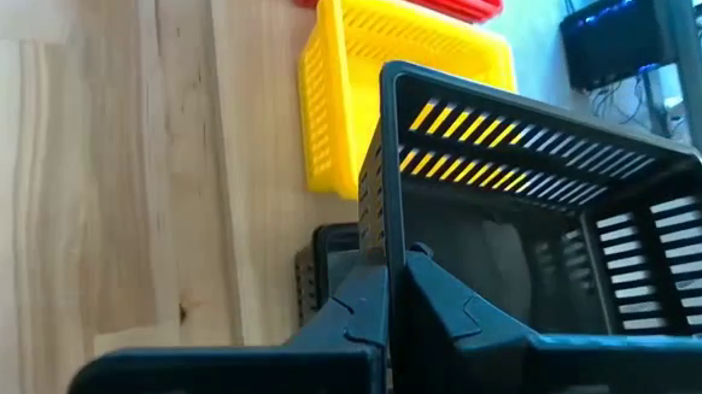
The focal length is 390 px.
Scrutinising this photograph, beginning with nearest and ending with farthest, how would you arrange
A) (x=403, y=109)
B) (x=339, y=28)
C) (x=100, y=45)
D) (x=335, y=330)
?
(x=335, y=330)
(x=403, y=109)
(x=339, y=28)
(x=100, y=45)

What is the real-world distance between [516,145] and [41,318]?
25.7cm

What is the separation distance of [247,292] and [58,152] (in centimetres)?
14.4

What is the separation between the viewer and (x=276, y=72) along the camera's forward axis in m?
0.317

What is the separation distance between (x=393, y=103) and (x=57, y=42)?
0.230m

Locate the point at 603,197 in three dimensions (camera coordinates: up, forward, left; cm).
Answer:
(0.0, 19.7, -12.8)

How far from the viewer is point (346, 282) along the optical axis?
82 mm

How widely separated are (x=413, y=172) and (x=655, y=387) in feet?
0.446

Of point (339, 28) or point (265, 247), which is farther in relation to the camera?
point (265, 247)

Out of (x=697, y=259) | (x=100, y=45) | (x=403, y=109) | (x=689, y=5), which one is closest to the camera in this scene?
(x=403, y=109)

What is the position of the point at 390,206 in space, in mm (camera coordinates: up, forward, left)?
(-3, 103, -10)

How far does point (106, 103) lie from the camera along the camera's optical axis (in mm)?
245

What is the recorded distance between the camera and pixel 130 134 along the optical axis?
250 mm

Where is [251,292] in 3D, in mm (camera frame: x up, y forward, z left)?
(-68, 281, 71)

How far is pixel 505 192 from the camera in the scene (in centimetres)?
18.8

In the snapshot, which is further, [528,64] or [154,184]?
[528,64]

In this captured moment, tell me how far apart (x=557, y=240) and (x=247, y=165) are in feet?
0.688

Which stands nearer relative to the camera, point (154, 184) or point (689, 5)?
point (154, 184)

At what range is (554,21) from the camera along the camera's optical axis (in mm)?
2633

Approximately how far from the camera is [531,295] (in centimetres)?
17.6

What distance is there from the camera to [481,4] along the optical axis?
295mm

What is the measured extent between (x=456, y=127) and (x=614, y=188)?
10.2 centimetres

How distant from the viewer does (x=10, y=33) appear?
22.2 cm
